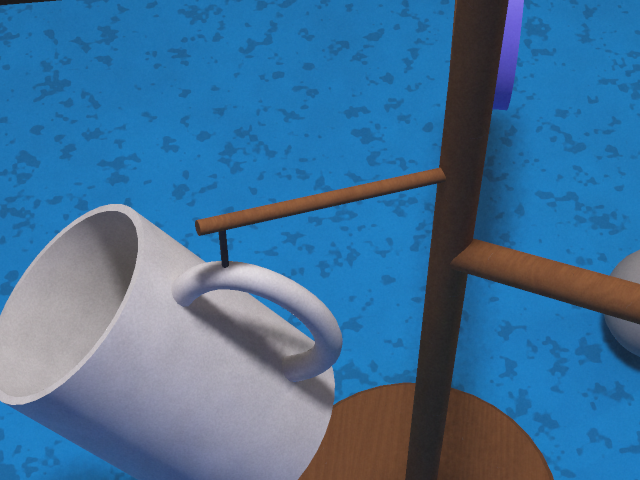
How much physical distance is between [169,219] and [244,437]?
0.329 metres

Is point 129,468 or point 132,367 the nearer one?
point 132,367

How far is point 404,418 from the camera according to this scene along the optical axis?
2.249ft

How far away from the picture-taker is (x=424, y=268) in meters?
0.763

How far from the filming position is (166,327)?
44.8 centimetres

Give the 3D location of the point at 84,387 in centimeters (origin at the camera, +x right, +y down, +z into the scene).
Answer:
(-7.9, 5.0, 44.0)

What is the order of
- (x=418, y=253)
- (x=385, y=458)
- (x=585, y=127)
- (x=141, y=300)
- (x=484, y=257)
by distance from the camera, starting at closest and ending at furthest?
1. (x=141, y=300)
2. (x=484, y=257)
3. (x=385, y=458)
4. (x=418, y=253)
5. (x=585, y=127)

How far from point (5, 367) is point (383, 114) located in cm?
40.7

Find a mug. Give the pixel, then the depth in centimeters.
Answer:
[167,355], 44.9 centimeters

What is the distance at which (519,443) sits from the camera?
677mm

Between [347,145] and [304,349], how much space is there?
13.21 inches

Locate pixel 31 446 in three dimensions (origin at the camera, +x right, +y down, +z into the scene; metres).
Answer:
(-0.152, 0.109, 0.691)

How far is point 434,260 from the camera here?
0.490 m

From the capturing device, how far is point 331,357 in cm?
47.0

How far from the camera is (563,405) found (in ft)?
2.318

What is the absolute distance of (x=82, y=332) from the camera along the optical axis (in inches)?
20.35

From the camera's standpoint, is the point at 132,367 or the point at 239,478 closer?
the point at 132,367

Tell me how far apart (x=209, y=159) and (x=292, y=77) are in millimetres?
87
